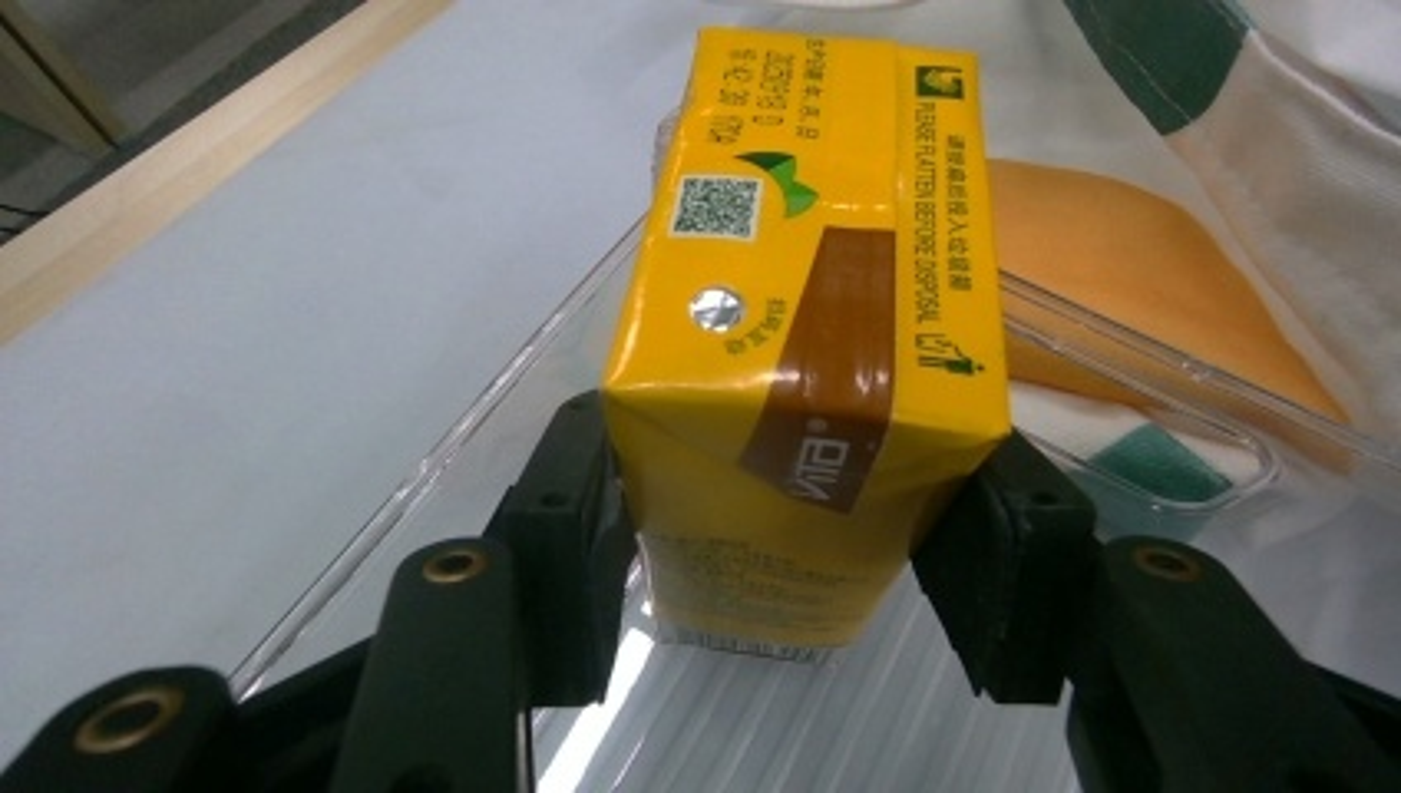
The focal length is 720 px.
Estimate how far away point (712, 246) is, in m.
0.081
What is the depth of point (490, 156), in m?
0.253
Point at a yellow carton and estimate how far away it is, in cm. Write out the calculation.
Position in the image: (804, 381)
Edge pixels: (616, 340), (1002, 340)
Size in the image = 1002 − 616 = 386 px
Real size ≈ 4.1 cm
Distance = focal length × real size ÷ size in the image = 720 × 4.1 ÷ 386 = 7.6 cm
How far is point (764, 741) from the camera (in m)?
0.161
